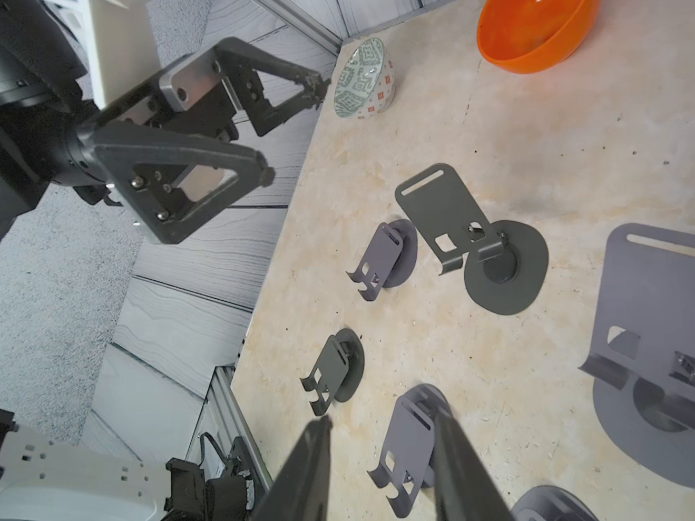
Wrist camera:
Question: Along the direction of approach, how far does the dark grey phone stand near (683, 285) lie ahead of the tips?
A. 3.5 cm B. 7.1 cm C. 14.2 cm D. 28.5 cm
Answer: B.

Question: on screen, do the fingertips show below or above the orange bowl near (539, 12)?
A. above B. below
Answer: B.

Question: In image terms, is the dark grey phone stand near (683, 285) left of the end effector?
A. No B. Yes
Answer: A.

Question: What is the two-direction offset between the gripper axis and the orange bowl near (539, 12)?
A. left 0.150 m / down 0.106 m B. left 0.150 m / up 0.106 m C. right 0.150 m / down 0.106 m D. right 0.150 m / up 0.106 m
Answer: D.

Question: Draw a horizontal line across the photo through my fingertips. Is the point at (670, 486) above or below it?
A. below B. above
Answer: A.

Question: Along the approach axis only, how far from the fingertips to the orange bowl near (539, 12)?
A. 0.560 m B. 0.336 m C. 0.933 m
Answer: B.

